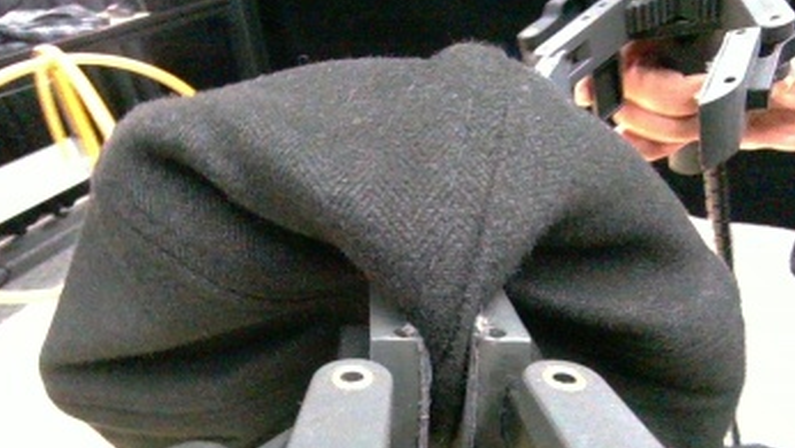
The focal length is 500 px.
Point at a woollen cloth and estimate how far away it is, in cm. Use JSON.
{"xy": [357, 221], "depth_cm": 8.0}
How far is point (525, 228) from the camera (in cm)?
8.5
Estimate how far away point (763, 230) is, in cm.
132.4
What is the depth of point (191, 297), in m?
0.09
